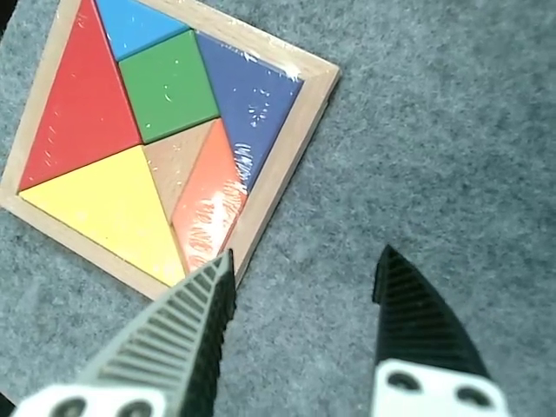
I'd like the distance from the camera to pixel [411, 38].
Approximately 14.0 cm.

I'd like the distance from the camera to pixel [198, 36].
Approximately 14.8 cm.

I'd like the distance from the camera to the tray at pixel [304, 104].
Approximately 14.3 cm.

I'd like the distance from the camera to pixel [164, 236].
Approximately 16.1 cm.

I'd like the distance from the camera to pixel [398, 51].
Approximately 14.1 cm.

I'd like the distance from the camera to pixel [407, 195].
Approximately 14.7 cm.

